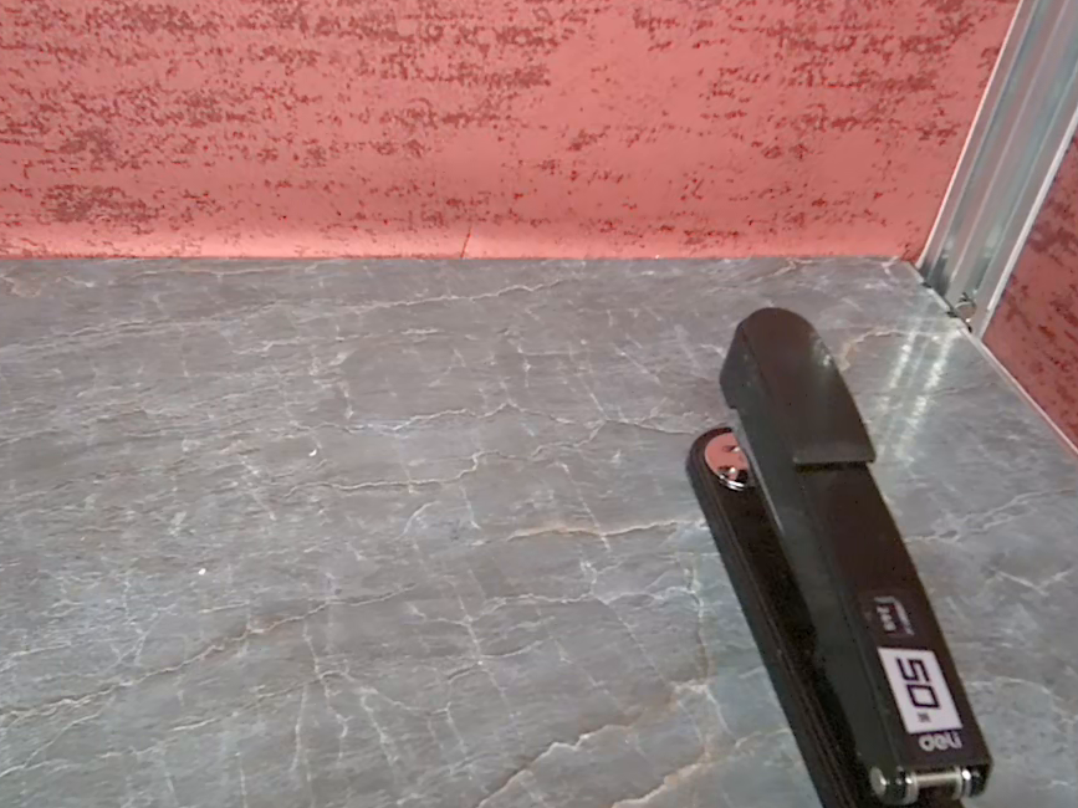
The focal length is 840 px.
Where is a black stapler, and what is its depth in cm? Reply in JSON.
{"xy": [832, 578], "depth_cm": 21.6}
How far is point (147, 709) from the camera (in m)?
0.228
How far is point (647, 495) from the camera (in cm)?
29.9
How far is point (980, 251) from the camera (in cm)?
44.6
